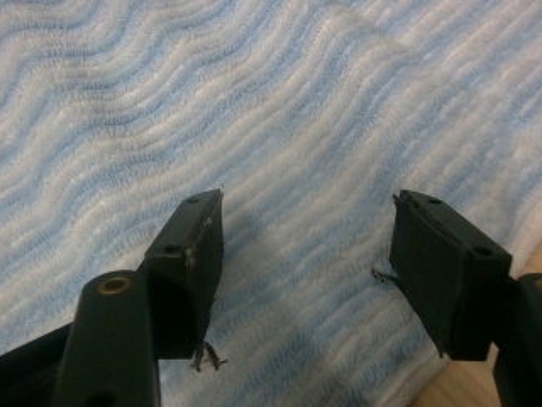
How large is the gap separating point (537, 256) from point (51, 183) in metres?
0.157

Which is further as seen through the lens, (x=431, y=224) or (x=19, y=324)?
(x=19, y=324)

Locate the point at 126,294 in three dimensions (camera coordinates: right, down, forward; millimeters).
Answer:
(-25, 16, 64)

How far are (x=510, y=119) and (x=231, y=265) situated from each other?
0.353 feet

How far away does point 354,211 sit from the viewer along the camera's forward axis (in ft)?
0.383

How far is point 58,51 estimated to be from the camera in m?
0.147

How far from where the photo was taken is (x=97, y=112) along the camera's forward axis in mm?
135

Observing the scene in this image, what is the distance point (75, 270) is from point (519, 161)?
0.482 feet

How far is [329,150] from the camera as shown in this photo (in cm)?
12.5

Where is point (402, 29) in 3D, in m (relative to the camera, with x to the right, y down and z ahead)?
(0.051, -0.068, 0.144)

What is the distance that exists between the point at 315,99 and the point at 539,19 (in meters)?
0.095

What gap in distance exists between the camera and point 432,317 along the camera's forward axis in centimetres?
7.7

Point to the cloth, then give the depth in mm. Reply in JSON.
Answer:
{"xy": [270, 111], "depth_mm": 132}

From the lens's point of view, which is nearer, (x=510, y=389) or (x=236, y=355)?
(x=510, y=389)

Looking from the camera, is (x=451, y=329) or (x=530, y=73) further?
(x=530, y=73)

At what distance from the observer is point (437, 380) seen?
98 millimetres

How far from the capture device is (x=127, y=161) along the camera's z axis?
12.7 centimetres

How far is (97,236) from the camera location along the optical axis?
118mm
